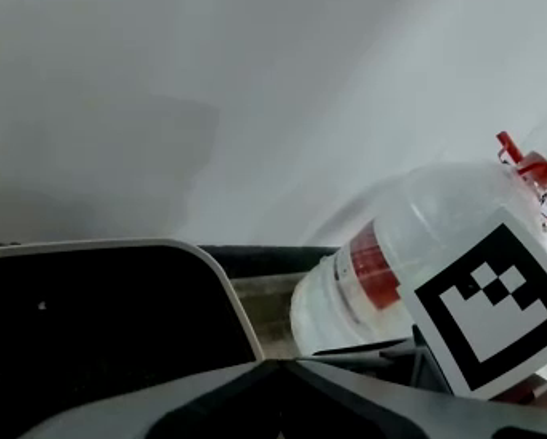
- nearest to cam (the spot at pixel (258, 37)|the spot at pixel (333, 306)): the spot at pixel (258, 37)
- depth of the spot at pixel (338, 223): 474 mm
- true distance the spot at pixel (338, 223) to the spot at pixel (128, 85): 410 mm
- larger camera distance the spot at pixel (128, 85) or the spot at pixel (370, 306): the spot at pixel (370, 306)
